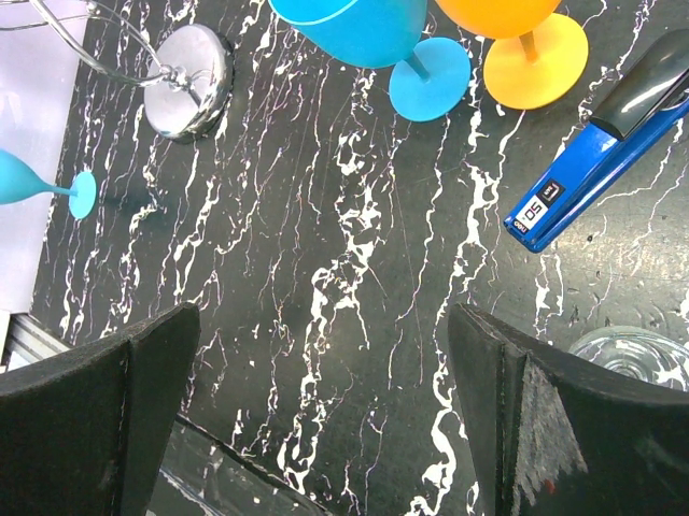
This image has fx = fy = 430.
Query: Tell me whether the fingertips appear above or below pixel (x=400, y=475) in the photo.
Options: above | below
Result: above
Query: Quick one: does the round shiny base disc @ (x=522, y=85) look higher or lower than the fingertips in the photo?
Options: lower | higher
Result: higher
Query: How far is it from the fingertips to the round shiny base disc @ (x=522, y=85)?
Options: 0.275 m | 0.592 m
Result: 0.275 m
